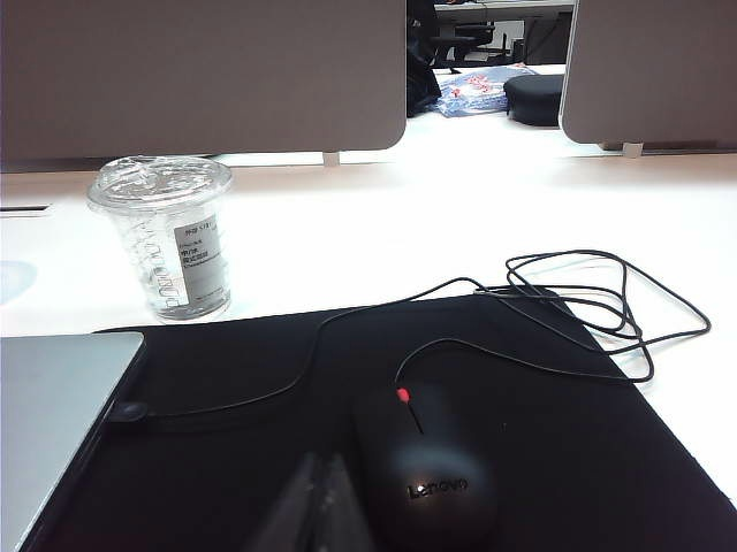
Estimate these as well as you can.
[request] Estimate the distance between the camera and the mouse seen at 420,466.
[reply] 23.9 cm.
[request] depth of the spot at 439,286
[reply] 42.1 cm.
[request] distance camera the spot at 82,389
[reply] 30.2 cm.
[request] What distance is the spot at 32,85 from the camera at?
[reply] 63.6 cm.
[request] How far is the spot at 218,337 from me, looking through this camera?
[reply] 36.9 cm.
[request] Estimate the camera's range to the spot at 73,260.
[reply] 48.8 cm.
